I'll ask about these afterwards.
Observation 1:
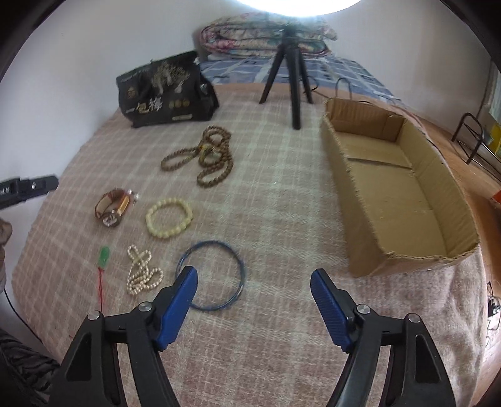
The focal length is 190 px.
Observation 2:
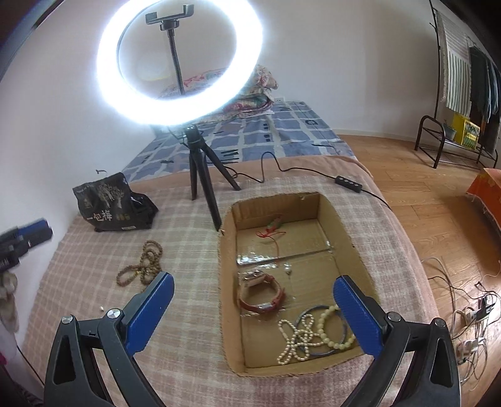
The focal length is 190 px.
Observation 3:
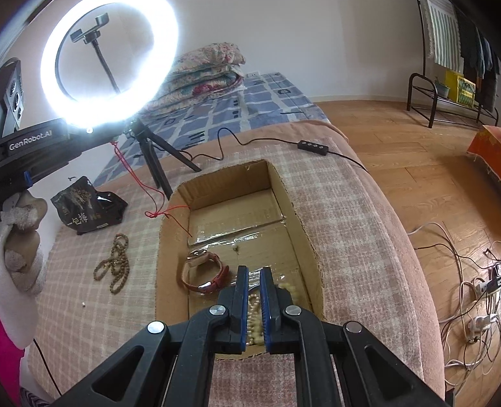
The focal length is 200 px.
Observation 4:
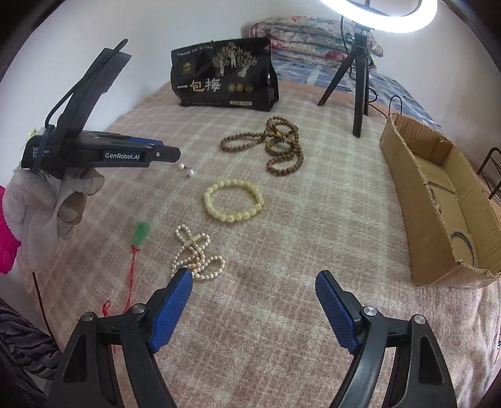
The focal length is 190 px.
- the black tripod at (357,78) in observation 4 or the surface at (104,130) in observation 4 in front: The black tripod at (357,78) in observation 4.
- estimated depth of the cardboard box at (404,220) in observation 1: 7.1 in.
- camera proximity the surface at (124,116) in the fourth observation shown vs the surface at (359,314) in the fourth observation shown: The surface at (359,314) in the fourth observation shown.
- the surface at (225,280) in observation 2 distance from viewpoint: 9.2 in.
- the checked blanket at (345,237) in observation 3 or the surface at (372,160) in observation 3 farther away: The surface at (372,160) in observation 3.
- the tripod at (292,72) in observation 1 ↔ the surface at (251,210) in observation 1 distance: 10.1 in.
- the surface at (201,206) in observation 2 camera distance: 17.1 in.
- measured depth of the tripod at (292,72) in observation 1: 10.1 in.
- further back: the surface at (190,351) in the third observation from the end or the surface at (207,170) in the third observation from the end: The surface at (207,170) in the third observation from the end.
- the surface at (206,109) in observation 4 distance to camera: 13.8 in.
